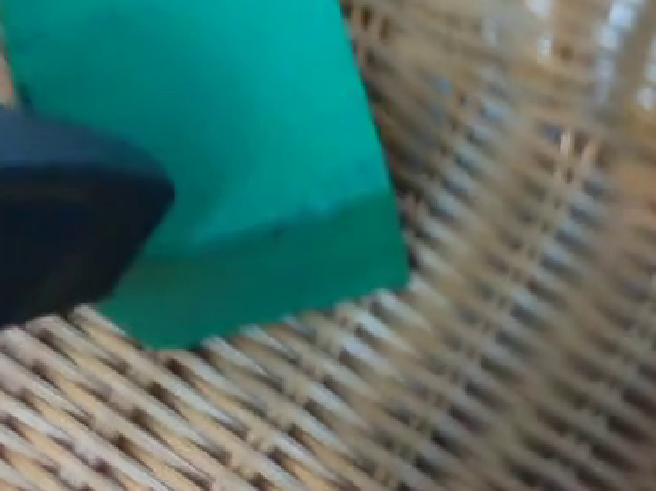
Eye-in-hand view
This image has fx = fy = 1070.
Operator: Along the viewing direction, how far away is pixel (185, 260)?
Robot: 15.4 cm
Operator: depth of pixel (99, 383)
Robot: 20.1 cm
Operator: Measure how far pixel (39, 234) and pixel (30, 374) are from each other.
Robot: 9.3 cm
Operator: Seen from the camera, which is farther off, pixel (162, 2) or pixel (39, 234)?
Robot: Pixel (162, 2)
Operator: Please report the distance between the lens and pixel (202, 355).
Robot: 20.0 cm
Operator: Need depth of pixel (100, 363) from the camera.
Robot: 20.2 cm
